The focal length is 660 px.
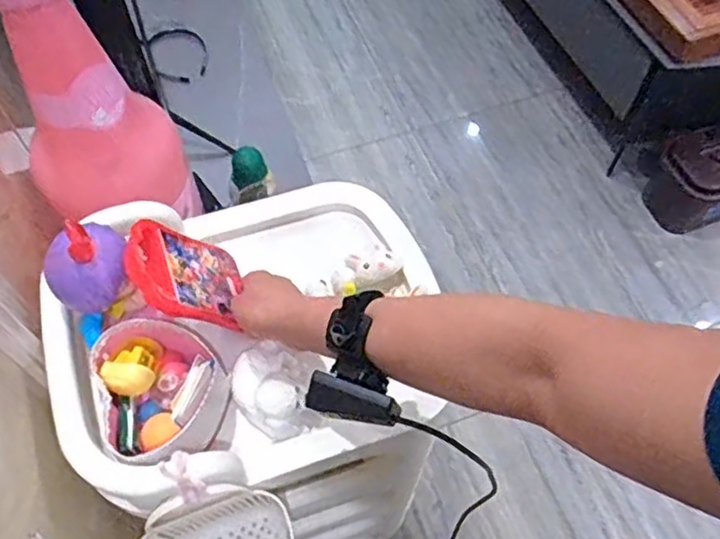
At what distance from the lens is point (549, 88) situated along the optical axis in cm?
200.7

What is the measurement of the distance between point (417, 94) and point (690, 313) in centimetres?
95.3

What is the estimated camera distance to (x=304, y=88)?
1.989 metres

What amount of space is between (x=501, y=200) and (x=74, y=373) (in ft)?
4.544

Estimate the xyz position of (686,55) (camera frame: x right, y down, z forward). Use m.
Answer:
(0.715, -0.468, 1.448)

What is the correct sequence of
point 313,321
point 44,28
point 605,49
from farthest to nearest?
point 605,49, point 44,28, point 313,321

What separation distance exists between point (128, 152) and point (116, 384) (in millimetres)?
292

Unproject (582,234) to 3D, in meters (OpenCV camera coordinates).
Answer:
(0.568, -0.090, 1.687)

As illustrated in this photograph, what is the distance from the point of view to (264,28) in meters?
2.121

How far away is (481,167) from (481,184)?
0.164ft

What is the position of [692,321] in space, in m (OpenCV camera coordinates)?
(0.812, 0.126, 1.614)

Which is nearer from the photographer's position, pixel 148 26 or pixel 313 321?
pixel 313 321

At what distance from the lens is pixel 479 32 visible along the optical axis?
210.6 centimetres

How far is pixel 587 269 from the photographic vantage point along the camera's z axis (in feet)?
5.383

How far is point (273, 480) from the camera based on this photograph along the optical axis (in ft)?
2.014

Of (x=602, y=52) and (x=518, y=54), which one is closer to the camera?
(x=602, y=52)

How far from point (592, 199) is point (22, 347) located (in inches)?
58.86

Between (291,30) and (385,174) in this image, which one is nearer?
(385,174)

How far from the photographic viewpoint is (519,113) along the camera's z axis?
1926 millimetres

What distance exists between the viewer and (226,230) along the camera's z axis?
2.336 ft

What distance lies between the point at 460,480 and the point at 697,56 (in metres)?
1.044

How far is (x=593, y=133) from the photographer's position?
6.104 ft

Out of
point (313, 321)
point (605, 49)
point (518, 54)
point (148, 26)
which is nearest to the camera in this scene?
point (313, 321)
